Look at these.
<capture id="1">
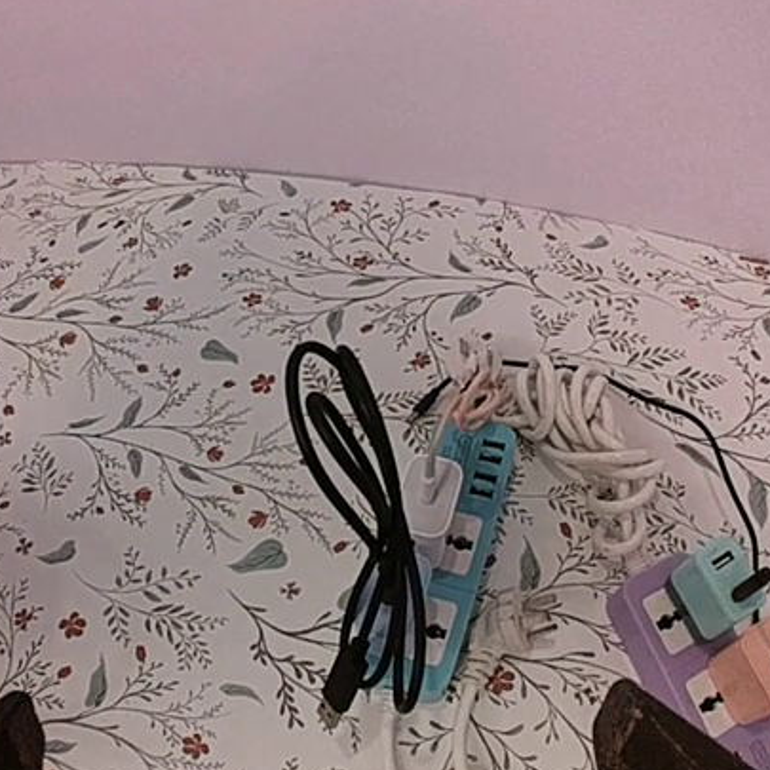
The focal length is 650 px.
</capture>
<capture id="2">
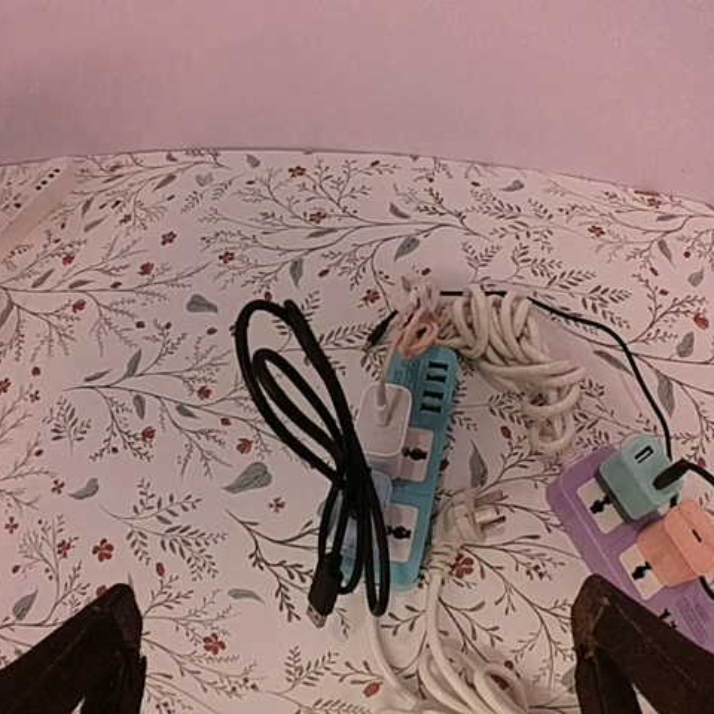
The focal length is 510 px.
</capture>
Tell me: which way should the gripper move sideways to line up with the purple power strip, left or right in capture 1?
right
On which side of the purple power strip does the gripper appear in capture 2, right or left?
left
